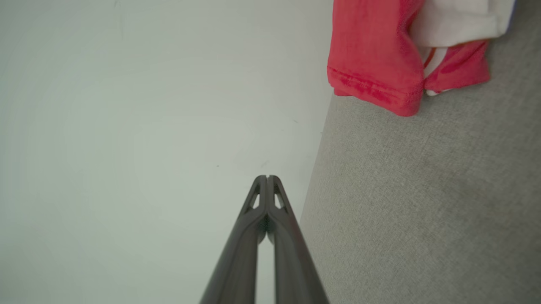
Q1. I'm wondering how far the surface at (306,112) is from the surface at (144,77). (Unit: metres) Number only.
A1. 0.307

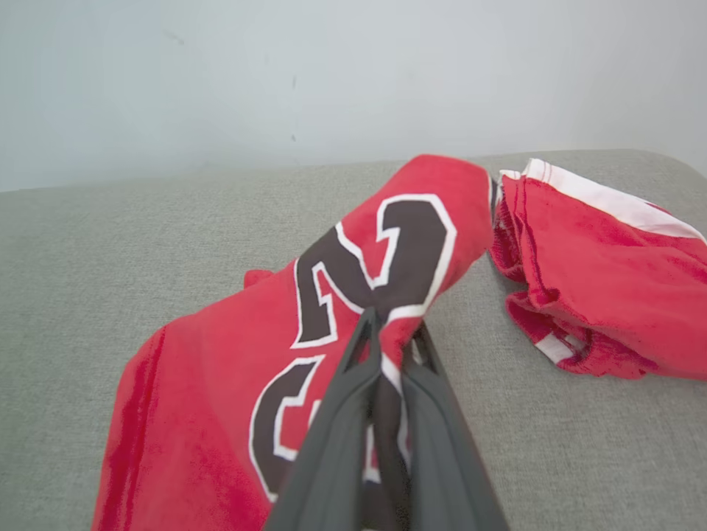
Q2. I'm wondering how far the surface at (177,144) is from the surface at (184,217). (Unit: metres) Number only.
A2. 0.398

